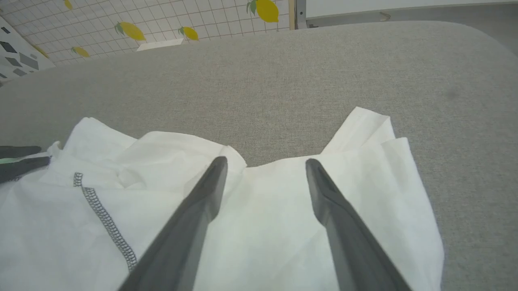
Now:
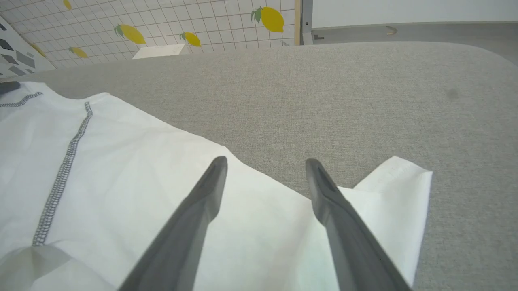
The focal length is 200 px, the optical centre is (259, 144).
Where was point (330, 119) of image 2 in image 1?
[319, 89]
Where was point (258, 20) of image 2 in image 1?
[253, 11]
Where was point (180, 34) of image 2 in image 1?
[179, 29]
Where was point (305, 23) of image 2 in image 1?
[299, 13]
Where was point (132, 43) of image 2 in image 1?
[132, 40]
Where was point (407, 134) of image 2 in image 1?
[386, 97]
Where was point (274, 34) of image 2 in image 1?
[270, 25]
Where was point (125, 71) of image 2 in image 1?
[132, 60]
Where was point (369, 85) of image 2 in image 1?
[355, 59]
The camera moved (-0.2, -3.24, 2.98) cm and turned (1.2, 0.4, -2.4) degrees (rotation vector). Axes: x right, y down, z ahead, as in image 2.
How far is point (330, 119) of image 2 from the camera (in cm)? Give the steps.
In image 1: (319, 89)
Lens distortion: small
Without the rotation = (319, 89) rotated by (-1.2, -0.4, 2.4) degrees = (319, 96)
Parallax in y = 96 - 119 = -23 px
Pixels from centre = 96 - 144 = -48 px
Depth = (focal length * move down - pixels from centre * move ahead) / parallax = (200 * (-3.24) - (-48) * 2.98) / (-23) = (-648 - (-143.04)) / (-23) = -504.96 / (-23) = 22.0 cm
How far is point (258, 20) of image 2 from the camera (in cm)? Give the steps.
In image 1: (253, 11)
Lens distortion: small
Without the rotation = (253, 11) rotated by (-1.2, -0.4, 2.4) degrees = (257, 17)
Parallax in y = 17 - 20 = -3 px, too small to triangulate
Depth by eye: about 73.7 cm
